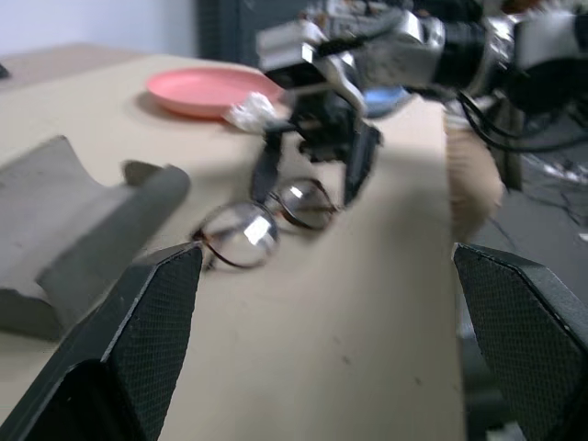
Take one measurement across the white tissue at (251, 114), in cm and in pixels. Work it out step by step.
Actual size ≈ 5.2 cm
Endpoints: (239, 128), (266, 97)
Apparent size = √((266 - 239)² + (128 - 97)²) = 41 px
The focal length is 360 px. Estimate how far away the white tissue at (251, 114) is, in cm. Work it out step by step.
Distance = focal length × actual size / apparent size = 360 × 5.2 / 41 = 45.7 cm
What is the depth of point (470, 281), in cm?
9.3
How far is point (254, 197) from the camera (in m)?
0.288
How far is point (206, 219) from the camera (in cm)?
28.7
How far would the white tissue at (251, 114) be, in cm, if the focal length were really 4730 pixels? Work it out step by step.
Distance = focal length × actual size / apparent size = 4730 × 5.2 / 41 = 599.9 cm
